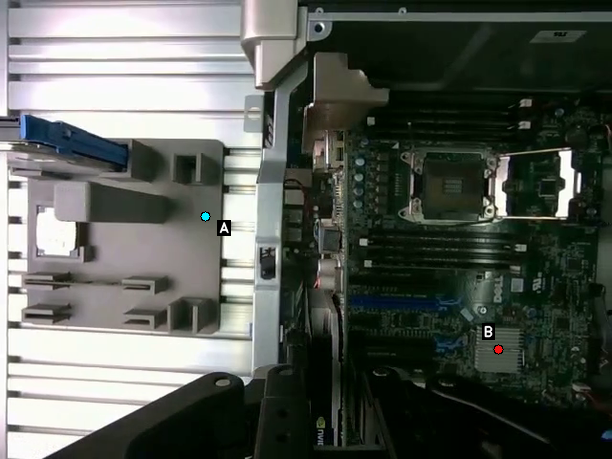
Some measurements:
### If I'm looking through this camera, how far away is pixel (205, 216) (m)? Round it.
0.40m

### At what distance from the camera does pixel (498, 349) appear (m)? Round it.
0.36m

